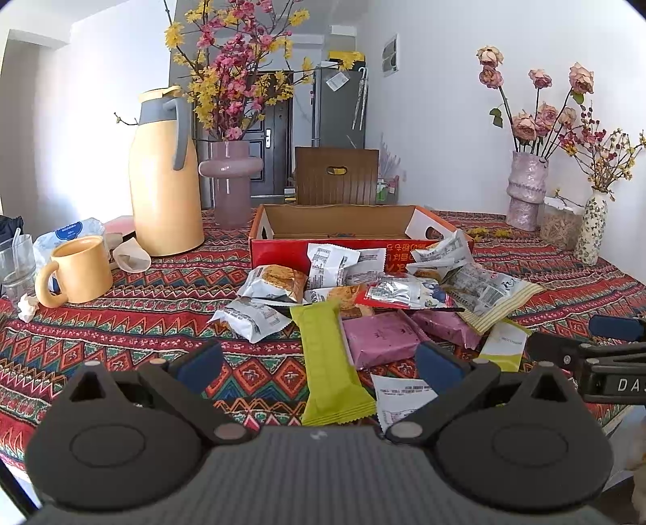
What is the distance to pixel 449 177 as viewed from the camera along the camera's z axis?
57.70 inches

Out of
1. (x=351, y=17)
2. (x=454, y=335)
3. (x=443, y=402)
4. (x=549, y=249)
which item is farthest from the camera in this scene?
(x=351, y=17)

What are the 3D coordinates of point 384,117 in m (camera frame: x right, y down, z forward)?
(0.574, -1.341, 2.395)

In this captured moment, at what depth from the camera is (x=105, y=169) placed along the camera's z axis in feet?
7.809

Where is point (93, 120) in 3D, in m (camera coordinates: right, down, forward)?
(-2.323, -1.522, 2.150)

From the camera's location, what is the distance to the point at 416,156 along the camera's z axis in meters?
1.870

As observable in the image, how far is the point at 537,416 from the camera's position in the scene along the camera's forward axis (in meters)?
0.052

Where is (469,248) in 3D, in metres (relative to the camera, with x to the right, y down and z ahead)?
(0.223, -0.031, 0.410)

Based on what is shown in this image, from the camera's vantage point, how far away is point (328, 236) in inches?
24.17

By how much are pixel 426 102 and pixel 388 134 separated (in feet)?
2.446

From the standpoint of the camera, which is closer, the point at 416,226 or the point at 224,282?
the point at 224,282

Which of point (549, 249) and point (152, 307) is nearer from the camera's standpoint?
point (152, 307)

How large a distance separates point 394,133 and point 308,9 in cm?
216.3

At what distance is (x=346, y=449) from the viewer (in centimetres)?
5.2

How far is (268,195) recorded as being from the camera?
4.660 m

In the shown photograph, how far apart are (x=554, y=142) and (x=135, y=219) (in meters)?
1.085

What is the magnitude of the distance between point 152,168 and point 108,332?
29.1 centimetres

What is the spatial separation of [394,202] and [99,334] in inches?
88.99

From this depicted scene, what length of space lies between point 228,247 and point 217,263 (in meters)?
0.077

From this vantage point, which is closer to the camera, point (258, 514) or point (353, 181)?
point (258, 514)

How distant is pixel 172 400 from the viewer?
6.6 cm

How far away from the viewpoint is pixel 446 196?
1.522 m

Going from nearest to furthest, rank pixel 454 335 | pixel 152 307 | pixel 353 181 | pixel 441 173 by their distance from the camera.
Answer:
1. pixel 454 335
2. pixel 152 307
3. pixel 353 181
4. pixel 441 173
